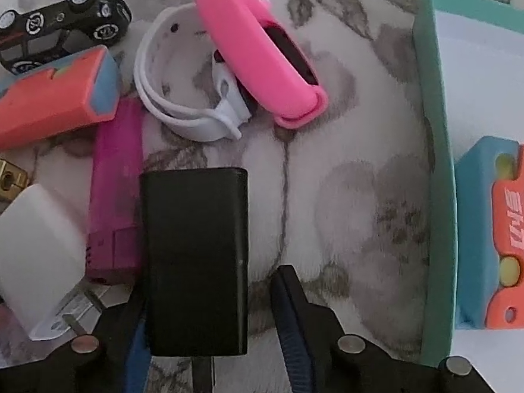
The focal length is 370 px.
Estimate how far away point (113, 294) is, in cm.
13.1
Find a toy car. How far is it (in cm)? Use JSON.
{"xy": [24, 40], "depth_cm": 14.7}
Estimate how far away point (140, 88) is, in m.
0.140
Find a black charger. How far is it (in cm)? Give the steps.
Pixel: (195, 210)
Edges: (143, 283), (247, 280)
Apparent size = √((247 − 143)² + (283 − 280)²) = 104 px
Real size ≈ 2.8 cm
Depth = focal length × real size ÷ apparent size = 370 × 2.8 ÷ 104 = 10.0 cm
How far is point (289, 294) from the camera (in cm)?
10.1
